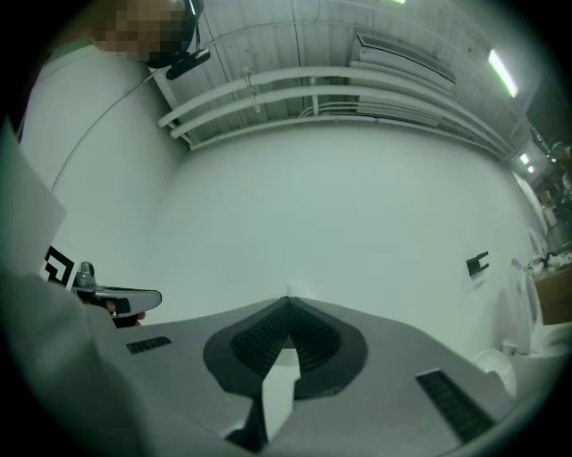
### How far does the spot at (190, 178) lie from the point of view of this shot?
About 105.4 cm.

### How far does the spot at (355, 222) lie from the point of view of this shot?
About 63.7 cm.

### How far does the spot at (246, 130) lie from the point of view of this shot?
About 116.2 cm.

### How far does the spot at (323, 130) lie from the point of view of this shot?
About 109.2 cm.

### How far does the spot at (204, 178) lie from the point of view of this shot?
About 101.0 cm.

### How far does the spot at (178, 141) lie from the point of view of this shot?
About 121.3 cm.

